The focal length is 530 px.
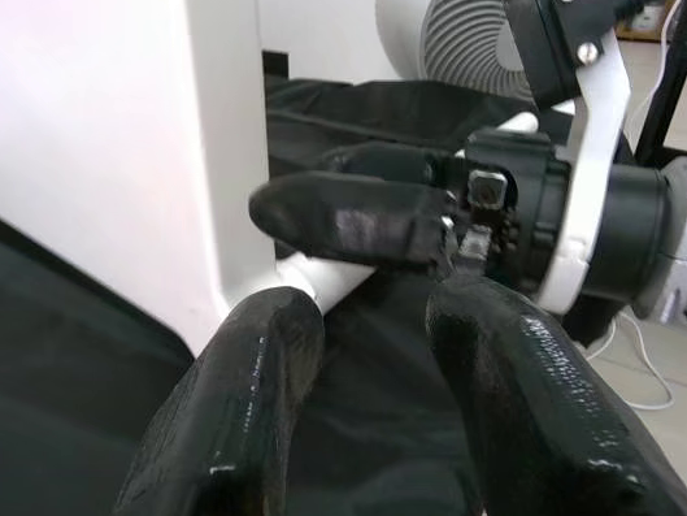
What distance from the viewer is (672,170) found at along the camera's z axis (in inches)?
6.91

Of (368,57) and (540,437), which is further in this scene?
(368,57)

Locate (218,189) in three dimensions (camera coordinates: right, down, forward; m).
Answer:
(-0.047, -0.026, 0.197)

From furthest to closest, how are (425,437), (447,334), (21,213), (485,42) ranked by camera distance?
1. (485,42)
2. (21,213)
3. (425,437)
4. (447,334)

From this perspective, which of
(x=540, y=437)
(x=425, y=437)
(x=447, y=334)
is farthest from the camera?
(x=425, y=437)

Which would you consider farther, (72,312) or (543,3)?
(72,312)

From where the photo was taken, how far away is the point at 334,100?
0.637 meters

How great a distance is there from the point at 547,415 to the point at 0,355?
29.9 centimetres

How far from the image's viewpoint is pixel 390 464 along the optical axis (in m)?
0.226

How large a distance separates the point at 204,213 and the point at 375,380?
4.84 inches

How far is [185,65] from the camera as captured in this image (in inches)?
6.78

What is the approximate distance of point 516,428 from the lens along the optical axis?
0.219 ft

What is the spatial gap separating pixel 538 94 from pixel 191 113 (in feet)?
0.374

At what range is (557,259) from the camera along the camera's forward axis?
0.166 meters

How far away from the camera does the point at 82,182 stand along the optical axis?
0.250 m

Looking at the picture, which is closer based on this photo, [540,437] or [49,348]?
[540,437]

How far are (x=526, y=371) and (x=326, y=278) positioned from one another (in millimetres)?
205

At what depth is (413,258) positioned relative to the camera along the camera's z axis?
0.168m

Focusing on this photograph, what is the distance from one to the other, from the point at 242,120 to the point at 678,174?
0.149 metres

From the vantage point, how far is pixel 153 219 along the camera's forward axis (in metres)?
0.222

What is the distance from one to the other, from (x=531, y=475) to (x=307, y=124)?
54.3 centimetres

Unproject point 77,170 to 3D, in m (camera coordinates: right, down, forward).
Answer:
(-0.128, -0.042, 0.248)

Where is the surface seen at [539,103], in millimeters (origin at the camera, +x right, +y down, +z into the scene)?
(61, -48, 166)
